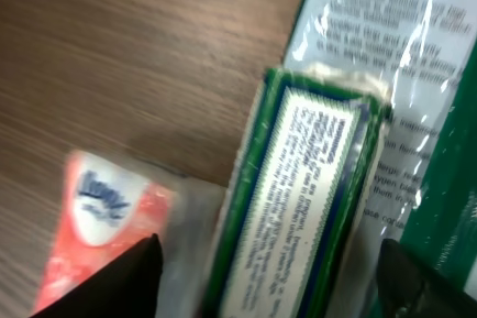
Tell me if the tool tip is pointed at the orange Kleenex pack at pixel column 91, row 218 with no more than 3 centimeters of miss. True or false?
false
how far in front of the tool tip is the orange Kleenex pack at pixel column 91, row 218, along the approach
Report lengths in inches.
0.7
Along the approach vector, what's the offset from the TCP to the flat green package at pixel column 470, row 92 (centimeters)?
2.2
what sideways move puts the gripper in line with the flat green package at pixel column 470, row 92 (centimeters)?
right 5.6
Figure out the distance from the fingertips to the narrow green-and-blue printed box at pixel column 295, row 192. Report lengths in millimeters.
22
